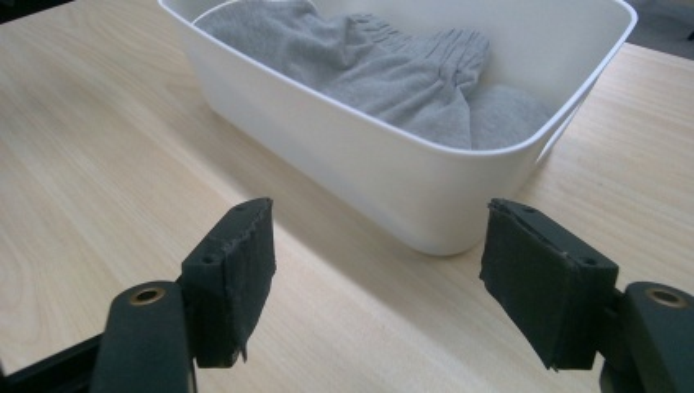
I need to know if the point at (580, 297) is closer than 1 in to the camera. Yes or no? no
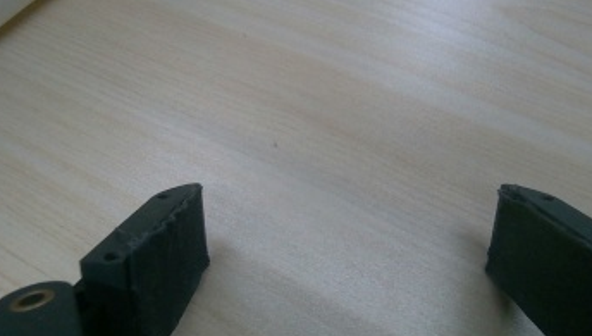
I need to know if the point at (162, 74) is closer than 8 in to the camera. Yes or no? yes
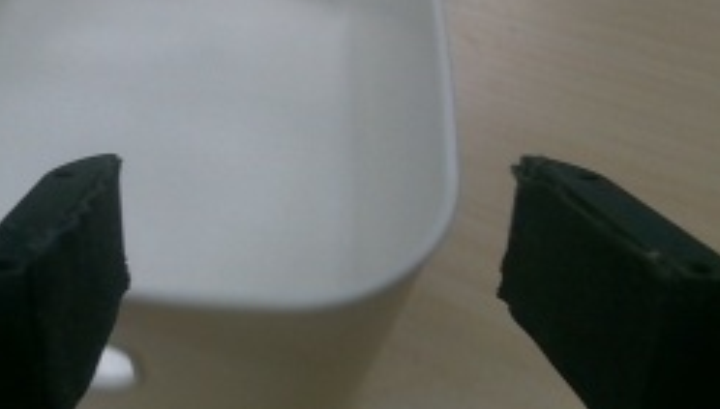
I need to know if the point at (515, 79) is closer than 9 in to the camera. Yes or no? no
